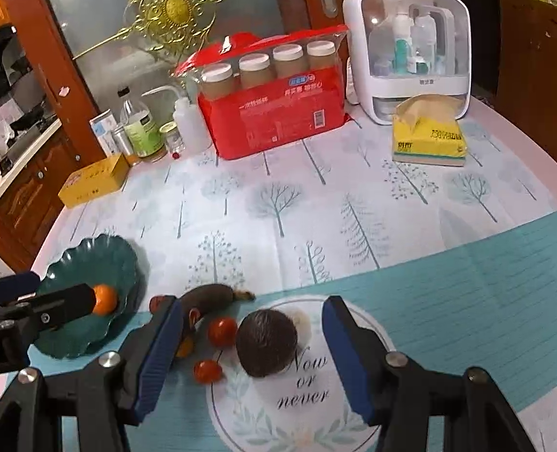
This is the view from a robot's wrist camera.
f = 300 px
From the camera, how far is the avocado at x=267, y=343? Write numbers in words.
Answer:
Two hundred sixty-three millimetres
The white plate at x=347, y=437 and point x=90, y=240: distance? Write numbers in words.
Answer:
Five hundred four millimetres
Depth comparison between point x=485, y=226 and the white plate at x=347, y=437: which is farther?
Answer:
Point x=485, y=226
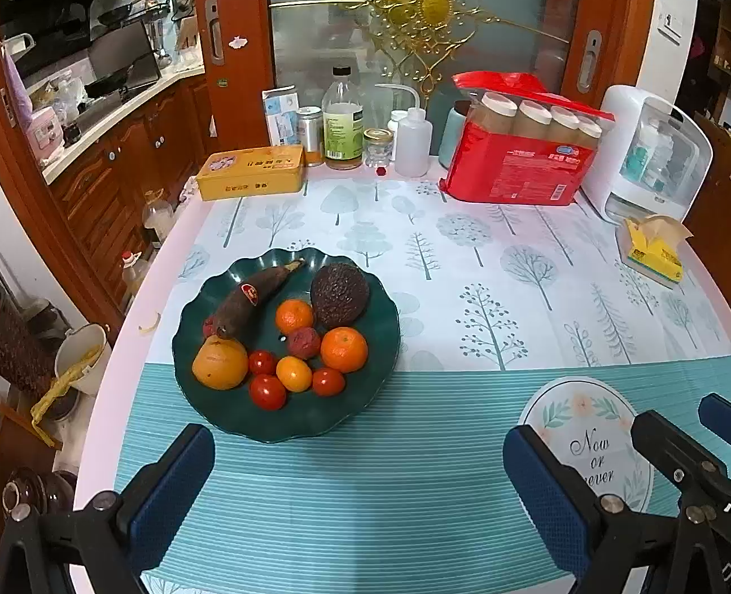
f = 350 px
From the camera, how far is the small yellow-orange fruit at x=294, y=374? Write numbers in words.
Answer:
Three hundred six millimetres
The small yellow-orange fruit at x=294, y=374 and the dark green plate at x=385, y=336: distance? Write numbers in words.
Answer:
One hundred two millimetres
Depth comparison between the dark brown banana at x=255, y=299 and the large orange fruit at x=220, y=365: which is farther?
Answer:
The dark brown banana
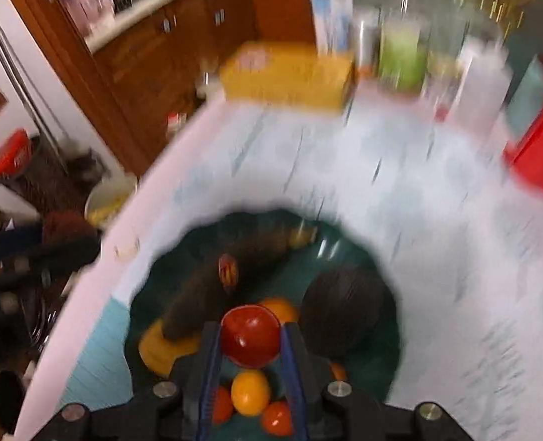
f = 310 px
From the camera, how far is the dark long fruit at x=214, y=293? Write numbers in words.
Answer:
Two hundred twenty-nine millimetres
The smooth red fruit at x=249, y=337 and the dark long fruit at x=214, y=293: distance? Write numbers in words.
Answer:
One hundred twenty-two millimetres
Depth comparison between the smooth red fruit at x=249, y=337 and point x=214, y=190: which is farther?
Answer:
Point x=214, y=190
